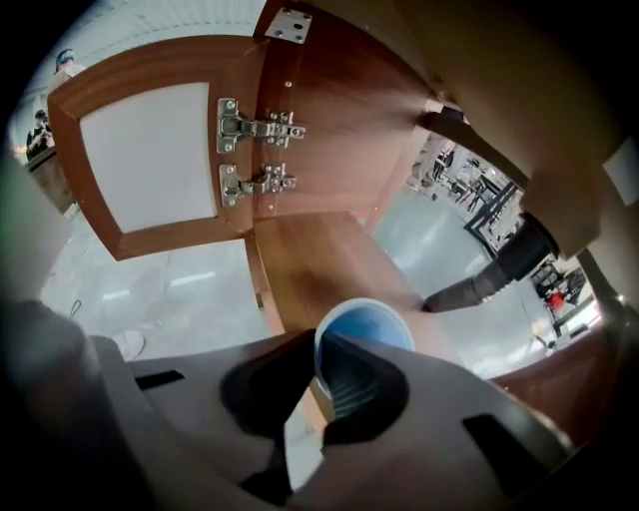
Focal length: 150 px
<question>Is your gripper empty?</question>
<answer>No, your gripper has a cup-like object between its fingers.</answer>
<question>Between point 254,176 and point 413,141, which is at greater depth?</question>
<answer>point 413,141</answer>
<question>Is the brown shelf board at 319,249 located more distant from the camera compared to point 265,181?</question>
<answer>yes</answer>
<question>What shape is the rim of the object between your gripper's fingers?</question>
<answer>The rim is round.</answer>
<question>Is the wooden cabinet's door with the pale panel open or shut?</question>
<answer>Open</answer>
